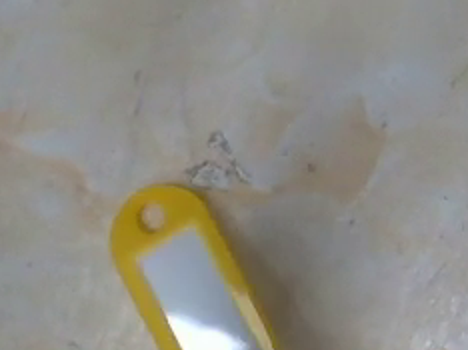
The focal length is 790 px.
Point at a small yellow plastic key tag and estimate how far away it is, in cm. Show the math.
Location: (185, 283)
Edges: (142, 318), (239, 270)
Apparent span = √((239 − 142)² + (318 − 270)²) = 108 px
Physical span ≈ 2.2 cm
Distance from the camera = focal length × physical span / apparent span = 790 × 2.2 / 108 = 16.1 cm
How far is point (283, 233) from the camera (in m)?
0.160
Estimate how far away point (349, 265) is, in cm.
16.1
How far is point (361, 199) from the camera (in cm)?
15.8
